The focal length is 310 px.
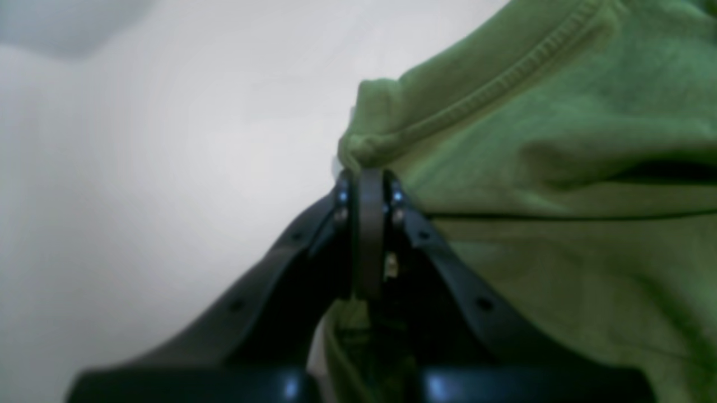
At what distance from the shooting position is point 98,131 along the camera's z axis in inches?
5.01

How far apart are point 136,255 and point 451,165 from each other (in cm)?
13.3

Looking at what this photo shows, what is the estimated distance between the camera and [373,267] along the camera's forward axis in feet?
0.320

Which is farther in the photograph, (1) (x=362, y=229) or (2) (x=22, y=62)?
(2) (x=22, y=62)

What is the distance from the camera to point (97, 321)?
4.79 inches

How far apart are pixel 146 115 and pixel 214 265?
0.070 m

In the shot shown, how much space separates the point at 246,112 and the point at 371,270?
0.086 metres

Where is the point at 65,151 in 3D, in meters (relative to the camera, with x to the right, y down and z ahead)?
(-0.126, -0.022, 0.127)

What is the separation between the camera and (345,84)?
0.424 feet

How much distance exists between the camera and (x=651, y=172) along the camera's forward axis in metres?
0.124

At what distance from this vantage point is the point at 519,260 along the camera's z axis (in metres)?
0.123

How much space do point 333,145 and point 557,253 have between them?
0.336ft

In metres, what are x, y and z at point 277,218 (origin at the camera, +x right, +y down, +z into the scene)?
(-0.036, 0.006, 0.125)

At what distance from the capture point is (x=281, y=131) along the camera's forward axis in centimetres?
12.8

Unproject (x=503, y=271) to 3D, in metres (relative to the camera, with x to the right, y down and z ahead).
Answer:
(0.056, 0.027, 0.123)

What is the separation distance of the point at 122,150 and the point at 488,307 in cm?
14.9

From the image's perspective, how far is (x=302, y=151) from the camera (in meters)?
0.127

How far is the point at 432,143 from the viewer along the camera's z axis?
0.127 meters

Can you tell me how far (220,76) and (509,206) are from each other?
0.132m
